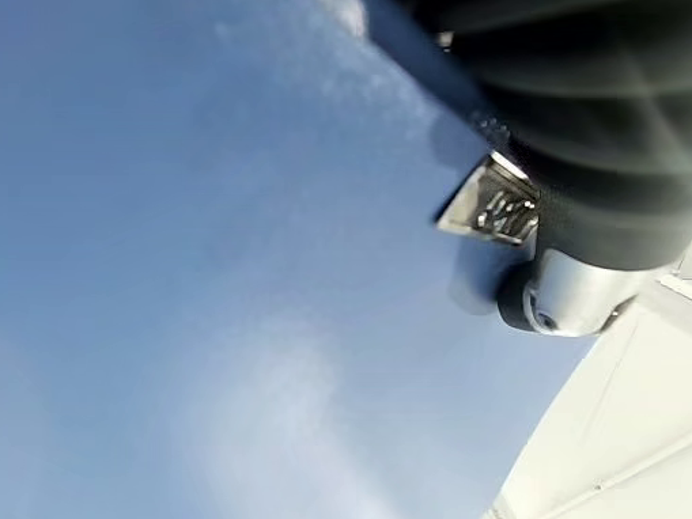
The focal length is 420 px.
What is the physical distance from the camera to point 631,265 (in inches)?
3.02

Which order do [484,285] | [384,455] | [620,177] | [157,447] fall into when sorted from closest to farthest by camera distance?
[620,177] → [157,447] → [484,285] → [384,455]

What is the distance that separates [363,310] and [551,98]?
0.171 feet

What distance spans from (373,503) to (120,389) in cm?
10.9

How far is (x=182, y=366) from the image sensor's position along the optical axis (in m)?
0.08

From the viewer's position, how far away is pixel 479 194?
8.6 centimetres

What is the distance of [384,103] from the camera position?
0.220ft

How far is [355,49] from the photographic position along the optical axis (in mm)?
64

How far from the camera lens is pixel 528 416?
0.16 m

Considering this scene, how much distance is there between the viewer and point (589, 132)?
2.48 inches

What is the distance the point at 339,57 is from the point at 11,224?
0.05m

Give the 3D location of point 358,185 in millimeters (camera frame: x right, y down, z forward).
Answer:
(2, -12, 70)

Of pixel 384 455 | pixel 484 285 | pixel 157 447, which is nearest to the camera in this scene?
pixel 157 447

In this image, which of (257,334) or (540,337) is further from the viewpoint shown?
(540,337)

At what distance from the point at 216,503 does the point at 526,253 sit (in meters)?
0.10

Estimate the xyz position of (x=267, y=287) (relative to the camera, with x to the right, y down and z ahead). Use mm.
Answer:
(-14, 5, 74)

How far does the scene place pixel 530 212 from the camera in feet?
0.31

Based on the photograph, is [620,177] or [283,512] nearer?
[620,177]

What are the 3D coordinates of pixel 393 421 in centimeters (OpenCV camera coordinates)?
(1.5, 5.0, 12.9)

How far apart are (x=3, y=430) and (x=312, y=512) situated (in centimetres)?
9.5

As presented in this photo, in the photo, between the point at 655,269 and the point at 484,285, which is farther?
the point at 484,285

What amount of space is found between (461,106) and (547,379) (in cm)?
11.3

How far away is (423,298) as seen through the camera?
0.329 ft
